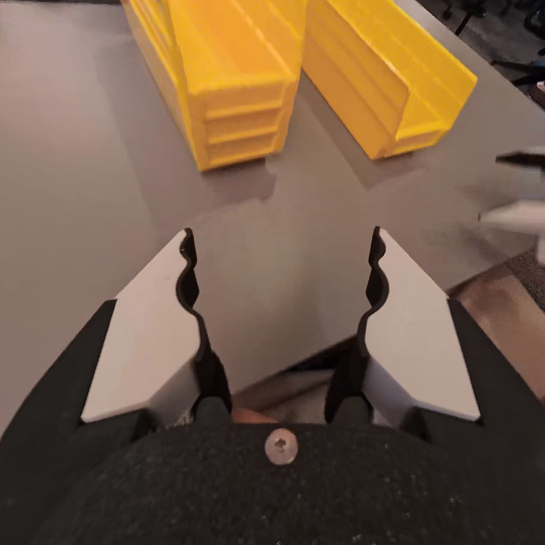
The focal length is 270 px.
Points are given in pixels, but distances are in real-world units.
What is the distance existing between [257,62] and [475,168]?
0.336m

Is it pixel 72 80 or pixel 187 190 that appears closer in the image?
pixel 187 190

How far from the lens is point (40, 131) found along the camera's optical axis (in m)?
0.287

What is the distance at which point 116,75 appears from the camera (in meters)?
0.339

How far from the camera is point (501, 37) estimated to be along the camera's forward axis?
2154 mm

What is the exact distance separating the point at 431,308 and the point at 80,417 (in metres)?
0.095

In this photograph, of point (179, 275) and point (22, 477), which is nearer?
point (22, 477)

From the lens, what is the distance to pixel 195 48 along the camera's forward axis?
0.323 meters

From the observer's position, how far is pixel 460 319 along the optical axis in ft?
0.261

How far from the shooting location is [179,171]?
11.53 inches

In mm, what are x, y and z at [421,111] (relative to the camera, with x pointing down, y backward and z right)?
(-215, -339, 197)

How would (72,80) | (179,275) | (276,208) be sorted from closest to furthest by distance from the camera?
(179,275), (276,208), (72,80)

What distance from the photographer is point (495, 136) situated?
1.368 ft

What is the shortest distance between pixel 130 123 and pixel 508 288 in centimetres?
50.6

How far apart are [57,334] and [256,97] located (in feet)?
0.808

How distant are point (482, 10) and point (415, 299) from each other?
379.8cm

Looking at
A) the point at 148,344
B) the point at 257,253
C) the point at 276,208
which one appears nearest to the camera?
the point at 148,344

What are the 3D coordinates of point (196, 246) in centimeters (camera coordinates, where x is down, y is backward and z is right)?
(-2.6, -26.0, -7.1)

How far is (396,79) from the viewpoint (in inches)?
10.26

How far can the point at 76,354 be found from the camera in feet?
0.244

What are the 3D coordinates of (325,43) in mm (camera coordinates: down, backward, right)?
(-302, -337, 70)

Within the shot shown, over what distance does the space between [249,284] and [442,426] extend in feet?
0.669

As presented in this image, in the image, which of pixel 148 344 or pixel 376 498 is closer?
pixel 376 498
